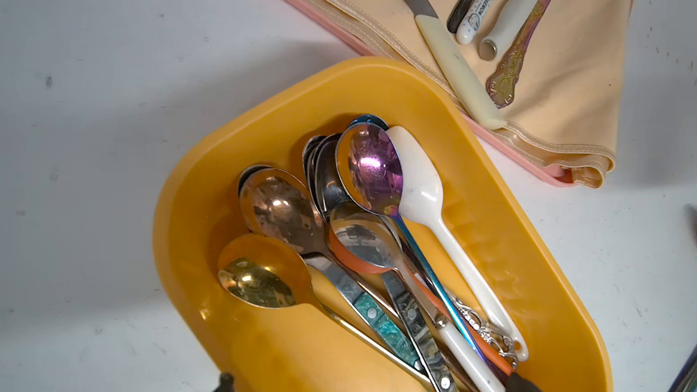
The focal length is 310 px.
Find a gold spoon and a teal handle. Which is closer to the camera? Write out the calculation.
Gold spoon: pixel (264, 275), depth ≈ 16.2 cm
Teal handle: pixel (367, 307), depth ≈ 19.6 cm
Depths: 16.2 < 19.6
Closer: gold spoon
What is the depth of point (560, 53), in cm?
28.8
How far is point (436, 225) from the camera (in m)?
0.209
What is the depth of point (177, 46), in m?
0.196
